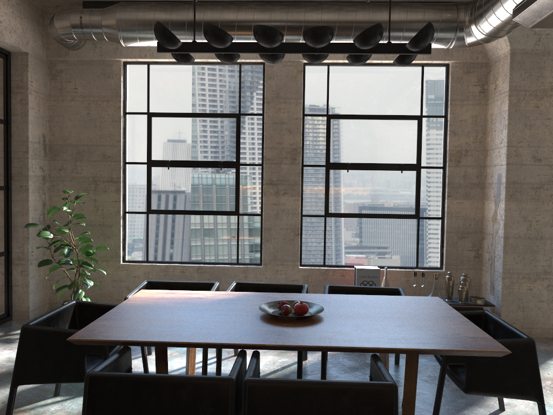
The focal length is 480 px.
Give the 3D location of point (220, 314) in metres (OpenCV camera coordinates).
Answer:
(-0.38, 0.71, 3.18)

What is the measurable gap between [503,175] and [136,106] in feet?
14.5

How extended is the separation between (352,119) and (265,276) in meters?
2.23

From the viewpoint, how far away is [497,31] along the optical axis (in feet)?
15.6

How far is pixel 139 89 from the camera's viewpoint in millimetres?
6008

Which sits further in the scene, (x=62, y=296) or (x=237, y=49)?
(x=62, y=296)

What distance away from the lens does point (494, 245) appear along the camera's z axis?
216 inches

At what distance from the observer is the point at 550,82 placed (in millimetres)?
5193

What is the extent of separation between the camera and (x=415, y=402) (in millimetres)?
2829

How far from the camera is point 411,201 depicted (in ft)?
19.5

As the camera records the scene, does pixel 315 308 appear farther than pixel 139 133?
No

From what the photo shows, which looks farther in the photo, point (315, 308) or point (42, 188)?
point (42, 188)

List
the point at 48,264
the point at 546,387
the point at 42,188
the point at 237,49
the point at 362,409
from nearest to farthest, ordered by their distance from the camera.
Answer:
the point at 362,409 → the point at 237,49 → the point at 546,387 → the point at 48,264 → the point at 42,188

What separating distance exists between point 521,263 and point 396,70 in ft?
8.79

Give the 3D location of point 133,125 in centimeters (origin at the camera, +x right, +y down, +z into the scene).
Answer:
(-181, -104, 603)

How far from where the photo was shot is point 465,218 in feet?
19.2

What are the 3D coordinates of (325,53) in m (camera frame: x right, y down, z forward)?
(0.32, -1.02, 3.16)

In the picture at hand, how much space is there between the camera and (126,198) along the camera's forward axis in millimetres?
6072

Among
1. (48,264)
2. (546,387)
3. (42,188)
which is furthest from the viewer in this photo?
(42,188)

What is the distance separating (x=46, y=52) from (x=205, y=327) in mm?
4664

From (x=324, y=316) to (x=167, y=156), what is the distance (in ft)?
11.8

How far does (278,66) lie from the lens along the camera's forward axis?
5.86 m

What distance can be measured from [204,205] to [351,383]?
13.6 feet
